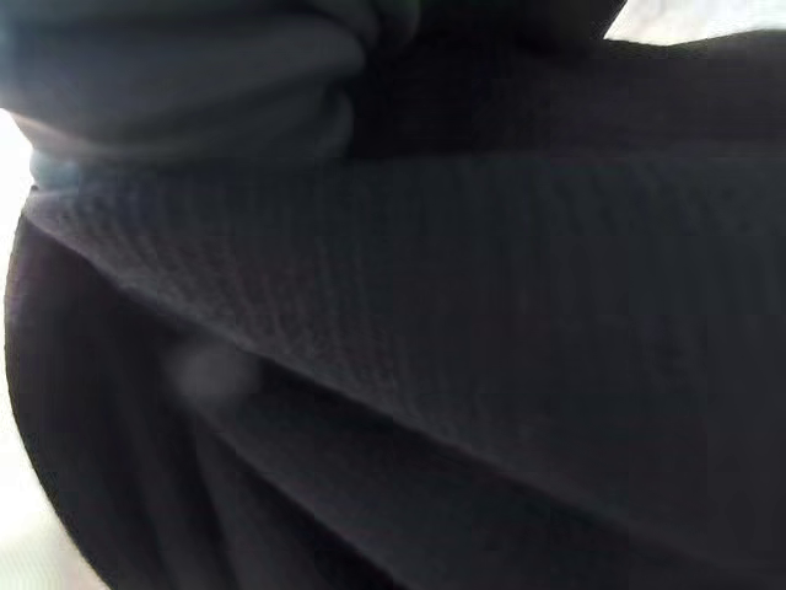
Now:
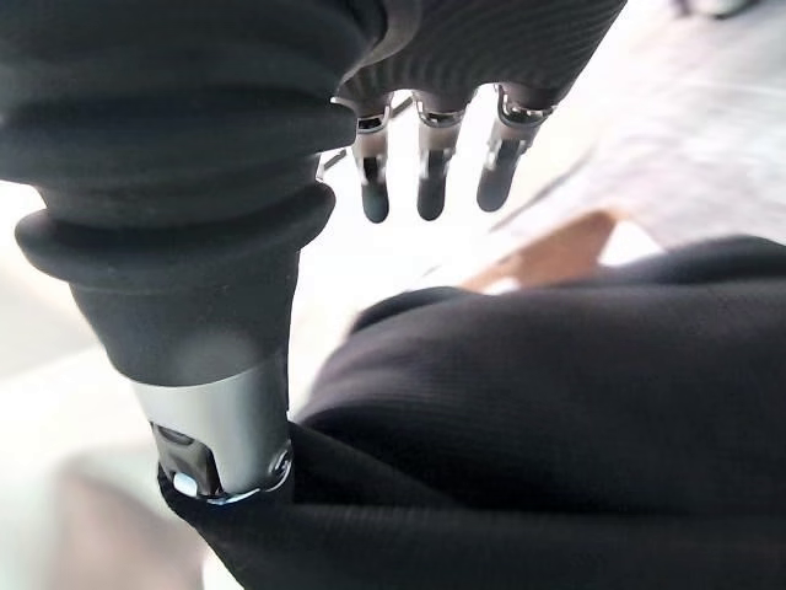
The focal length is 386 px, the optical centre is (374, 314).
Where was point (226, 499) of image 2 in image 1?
moved
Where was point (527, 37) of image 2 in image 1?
out of view
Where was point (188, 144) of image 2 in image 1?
moved
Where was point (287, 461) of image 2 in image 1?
moved
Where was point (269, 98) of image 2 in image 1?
on the gripper
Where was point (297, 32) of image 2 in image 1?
on the gripper
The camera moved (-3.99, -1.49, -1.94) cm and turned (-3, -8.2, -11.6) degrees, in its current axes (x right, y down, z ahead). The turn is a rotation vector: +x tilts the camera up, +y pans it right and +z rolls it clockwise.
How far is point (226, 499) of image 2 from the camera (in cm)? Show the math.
Match in image 1: it moved, so can't triangulate
Depth by eye: about 7.8 cm
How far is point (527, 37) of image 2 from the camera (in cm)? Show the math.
Match in image 1: out of view, so can't triangulate
Depth by eye: about 7.5 cm
